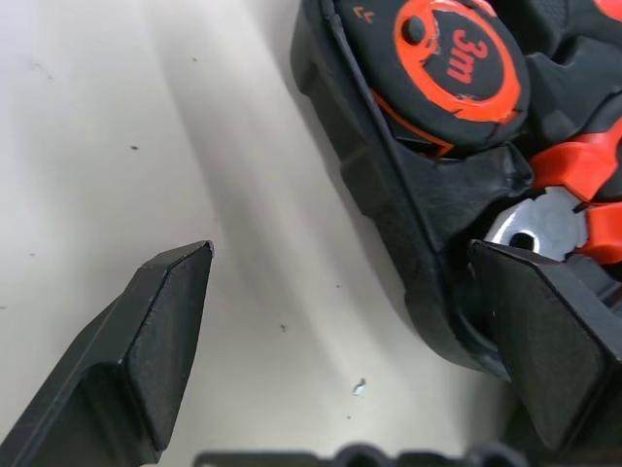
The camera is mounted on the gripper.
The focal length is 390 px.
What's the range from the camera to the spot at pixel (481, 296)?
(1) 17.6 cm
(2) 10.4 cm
2

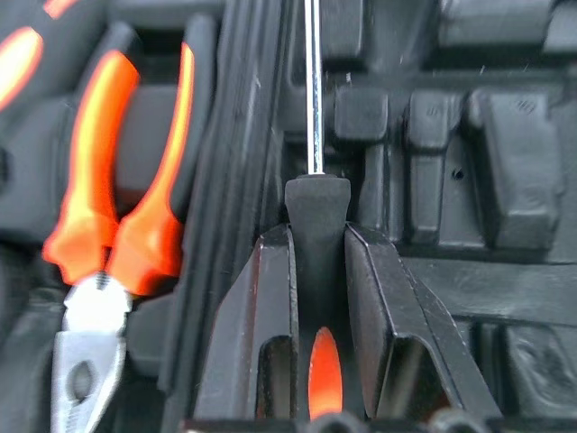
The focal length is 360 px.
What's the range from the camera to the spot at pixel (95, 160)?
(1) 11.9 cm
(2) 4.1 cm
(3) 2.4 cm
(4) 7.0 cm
1

